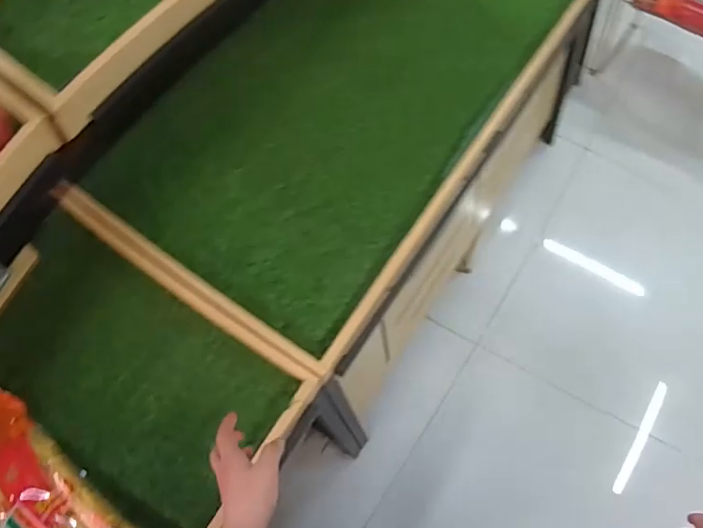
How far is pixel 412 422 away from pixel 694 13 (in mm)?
1475

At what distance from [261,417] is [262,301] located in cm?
19.1

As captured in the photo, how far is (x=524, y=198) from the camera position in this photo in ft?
6.035

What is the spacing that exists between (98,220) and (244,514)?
64.1 cm

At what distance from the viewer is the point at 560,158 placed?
1.816m

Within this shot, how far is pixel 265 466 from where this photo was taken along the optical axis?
0.509m

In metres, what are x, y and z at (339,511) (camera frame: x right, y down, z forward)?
(-0.040, 0.608, 1.334)

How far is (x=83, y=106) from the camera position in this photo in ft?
1.959

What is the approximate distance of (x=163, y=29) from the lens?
639mm

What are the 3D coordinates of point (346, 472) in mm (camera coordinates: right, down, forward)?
(-21, 519, 1373)

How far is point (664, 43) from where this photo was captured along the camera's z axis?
2014 millimetres

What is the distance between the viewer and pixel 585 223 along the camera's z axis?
1886mm

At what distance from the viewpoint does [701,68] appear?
1.949m

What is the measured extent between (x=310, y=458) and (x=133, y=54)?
1086mm

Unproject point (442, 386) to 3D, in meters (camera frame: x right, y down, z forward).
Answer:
(0.230, 0.313, 1.442)

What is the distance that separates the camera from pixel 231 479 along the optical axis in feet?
1.655
